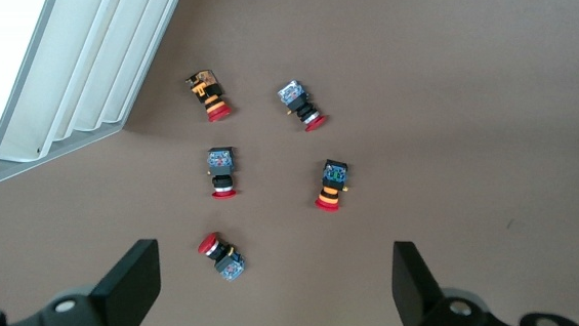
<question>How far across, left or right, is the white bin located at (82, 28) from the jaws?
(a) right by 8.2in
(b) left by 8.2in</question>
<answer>b</answer>
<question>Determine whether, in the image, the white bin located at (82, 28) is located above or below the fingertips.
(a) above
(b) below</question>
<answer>a</answer>
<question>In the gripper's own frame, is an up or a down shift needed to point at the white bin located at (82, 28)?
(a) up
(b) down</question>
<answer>a</answer>
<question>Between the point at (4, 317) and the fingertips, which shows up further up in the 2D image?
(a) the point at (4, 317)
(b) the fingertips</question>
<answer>b</answer>
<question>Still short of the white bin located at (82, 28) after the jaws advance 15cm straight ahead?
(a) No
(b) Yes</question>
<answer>b</answer>
